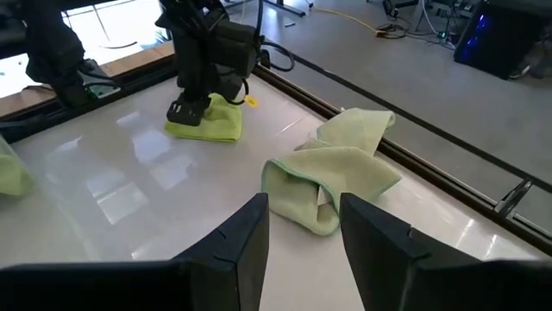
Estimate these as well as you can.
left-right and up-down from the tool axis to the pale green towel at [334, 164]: right 73 mm, down 113 mm
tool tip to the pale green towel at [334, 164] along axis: 319 mm
